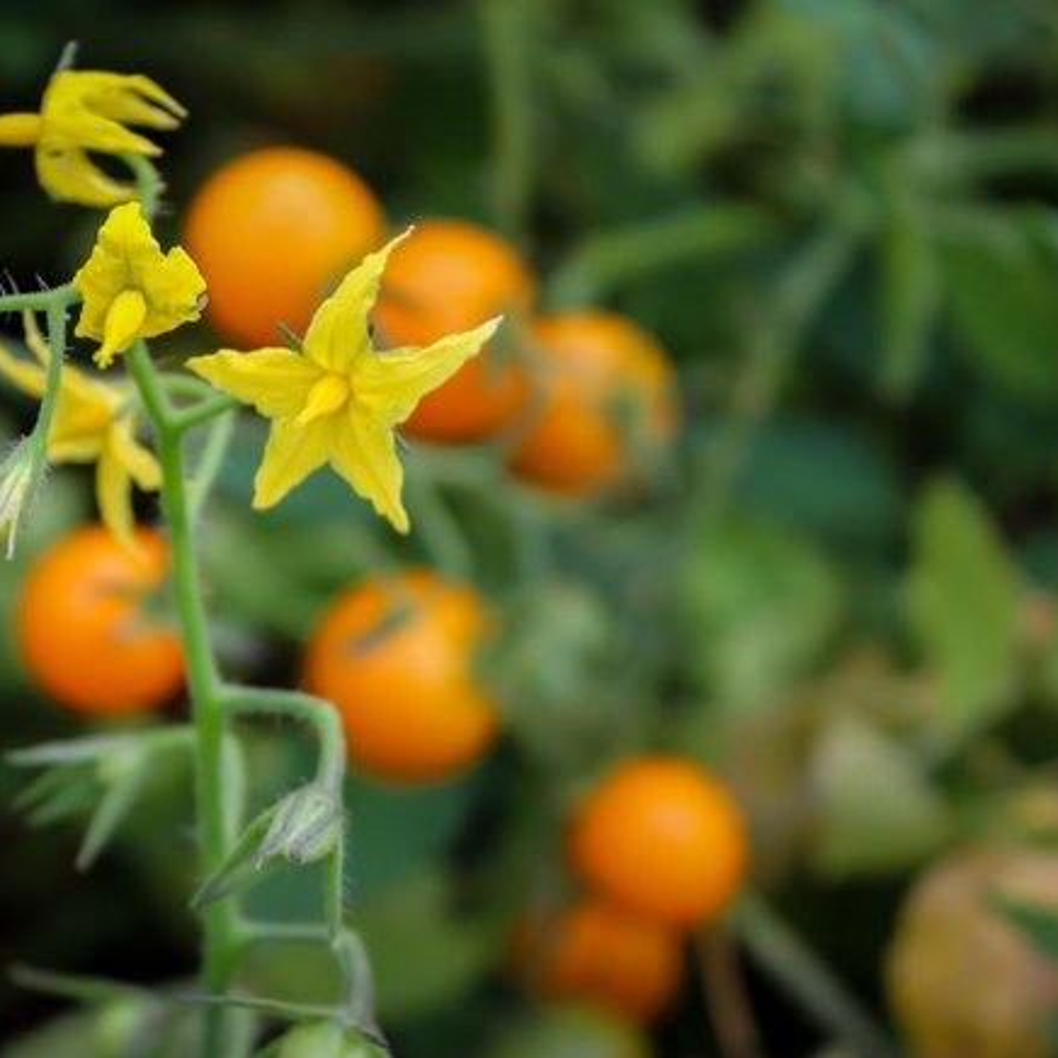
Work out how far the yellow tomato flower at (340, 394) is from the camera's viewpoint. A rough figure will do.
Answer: Around 23 centimeters.
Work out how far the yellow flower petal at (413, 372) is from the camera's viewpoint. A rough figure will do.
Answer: Around 23 centimeters.
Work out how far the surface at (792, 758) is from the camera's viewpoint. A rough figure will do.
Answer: Around 37 centimeters.
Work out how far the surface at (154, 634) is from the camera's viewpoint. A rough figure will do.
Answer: Around 31 centimeters.
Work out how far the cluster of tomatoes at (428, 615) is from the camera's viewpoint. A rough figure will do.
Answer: Around 35 centimeters.
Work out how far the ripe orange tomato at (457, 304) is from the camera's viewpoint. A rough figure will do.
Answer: Around 35 centimeters.
